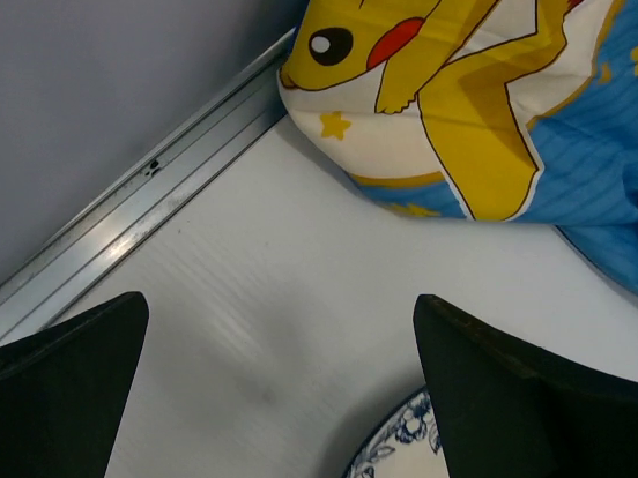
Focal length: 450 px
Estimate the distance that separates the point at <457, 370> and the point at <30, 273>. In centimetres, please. 20.0 centimetres.
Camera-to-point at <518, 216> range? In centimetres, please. 27.1 centimetres.
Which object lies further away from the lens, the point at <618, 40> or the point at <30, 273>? The point at <618, 40>.
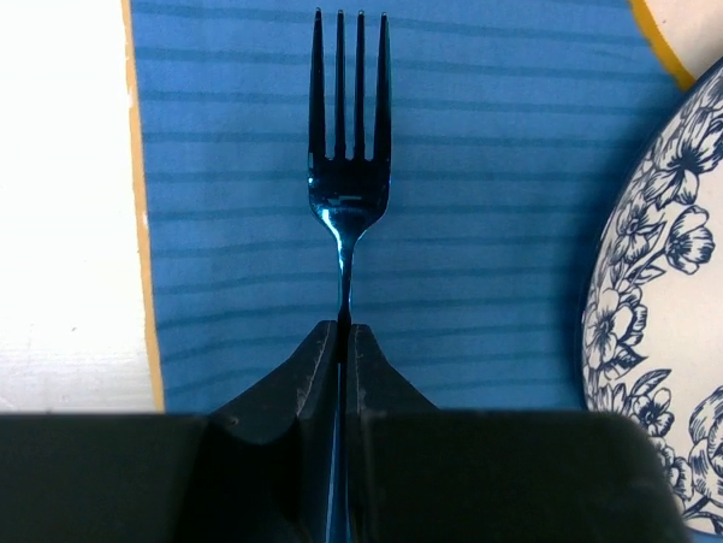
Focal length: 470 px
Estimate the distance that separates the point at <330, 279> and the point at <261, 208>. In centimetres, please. 3.3 centimetres.
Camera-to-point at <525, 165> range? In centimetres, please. 16.4 centimetres.
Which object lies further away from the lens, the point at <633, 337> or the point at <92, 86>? The point at <633, 337>.
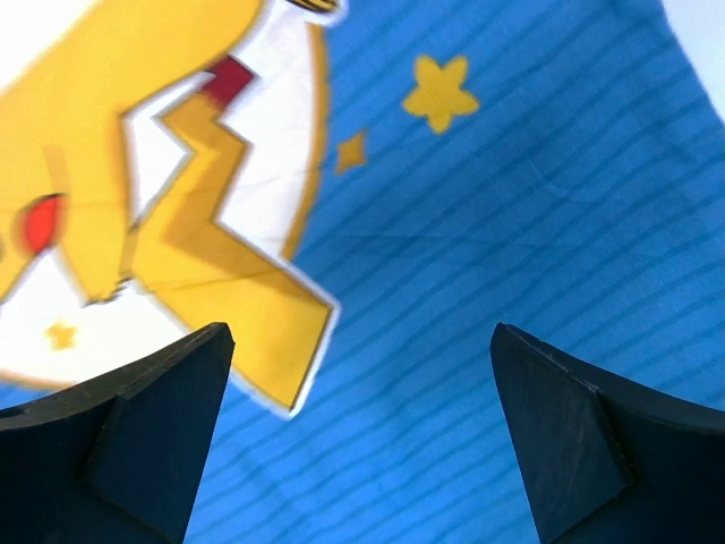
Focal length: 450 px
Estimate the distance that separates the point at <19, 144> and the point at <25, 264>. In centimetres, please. 5.0 centimetres.
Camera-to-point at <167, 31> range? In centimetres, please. 16.2 centimetres.
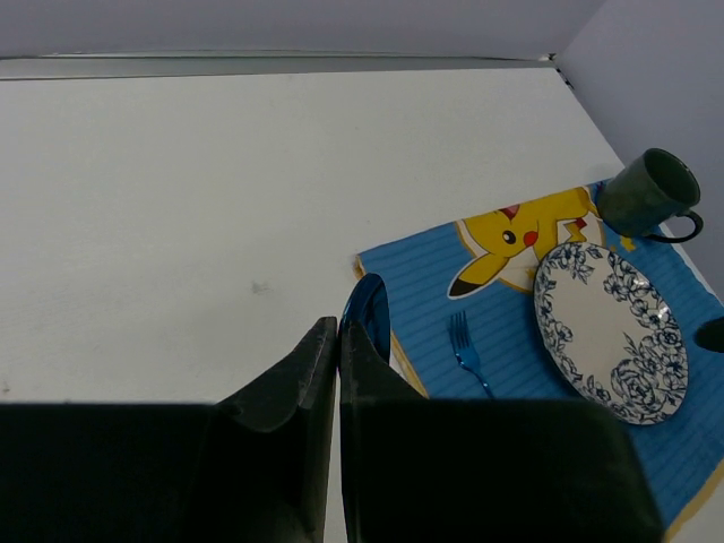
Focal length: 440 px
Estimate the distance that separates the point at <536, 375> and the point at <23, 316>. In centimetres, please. 45.1 centimetres.
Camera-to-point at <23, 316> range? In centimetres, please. 31.9 centimetres.
